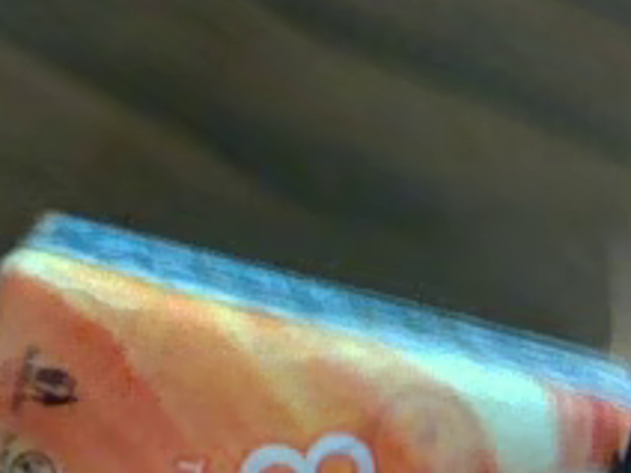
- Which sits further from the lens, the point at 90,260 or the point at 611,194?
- The point at 611,194
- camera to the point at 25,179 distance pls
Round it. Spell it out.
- Eleven centimetres
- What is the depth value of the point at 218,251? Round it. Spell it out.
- Twelve centimetres
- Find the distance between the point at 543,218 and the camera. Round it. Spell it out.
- Twelve centimetres
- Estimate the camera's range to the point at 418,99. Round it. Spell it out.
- Twelve centimetres
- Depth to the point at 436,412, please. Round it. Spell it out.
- Ten centimetres
